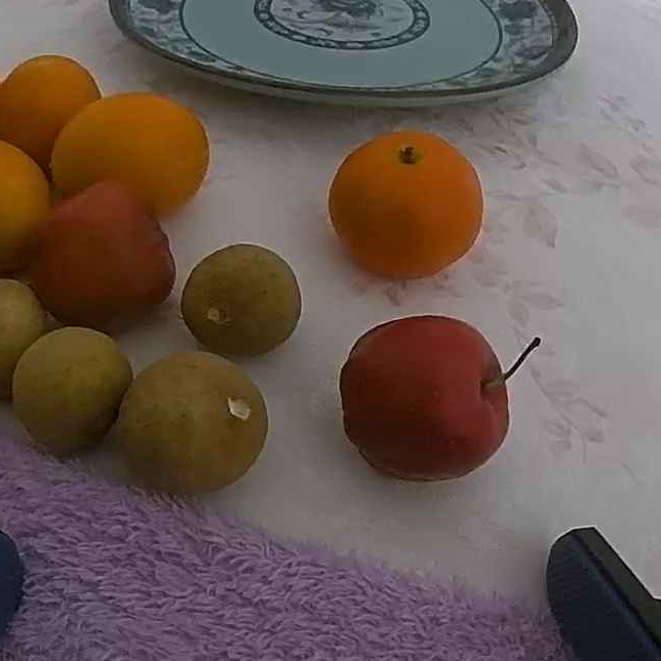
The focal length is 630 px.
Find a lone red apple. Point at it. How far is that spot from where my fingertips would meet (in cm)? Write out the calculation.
Where the fingertips would meet: at (291, 528), depth ~ 12.9 cm
Lone red apple: at (424, 398), depth ~ 10.4 cm
Forward = object depth - fingertip depth = 10.4 - 12.9 = -2.5 cm
Right of the fingertips ~ 2.2 cm
Down from the fingertips ~ -2.9 cm
Total distance = sqrt(forward**2 + right**2 + down**2) = sqrt((-2.5)**2 + 2.2**2 + (-2.9)**2) = 4.4 cm
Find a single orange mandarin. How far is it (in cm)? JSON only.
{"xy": [405, 203], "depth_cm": 13.1}
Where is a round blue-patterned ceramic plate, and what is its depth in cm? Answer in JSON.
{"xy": [532, 65], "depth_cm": 18.5}
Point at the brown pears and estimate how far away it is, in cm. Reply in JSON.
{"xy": [193, 422], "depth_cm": 10.6}
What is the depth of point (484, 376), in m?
0.105
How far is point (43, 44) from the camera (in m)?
0.216
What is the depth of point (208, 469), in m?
0.106
